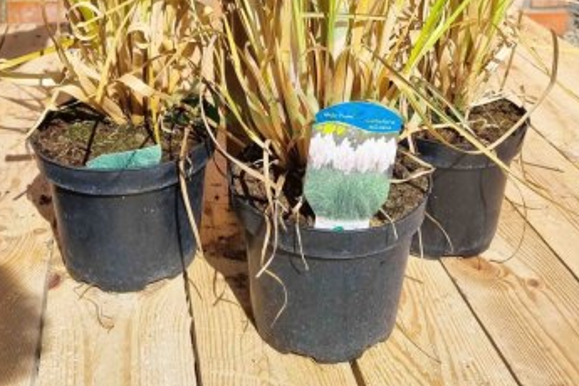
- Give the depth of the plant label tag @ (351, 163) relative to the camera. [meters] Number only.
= 1.189
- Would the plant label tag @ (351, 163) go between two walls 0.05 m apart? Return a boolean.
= false
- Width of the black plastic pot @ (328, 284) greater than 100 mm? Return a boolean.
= true
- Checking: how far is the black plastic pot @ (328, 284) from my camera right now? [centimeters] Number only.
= 123.4
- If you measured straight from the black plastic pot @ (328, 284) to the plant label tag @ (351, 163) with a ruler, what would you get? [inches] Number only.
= 5.2
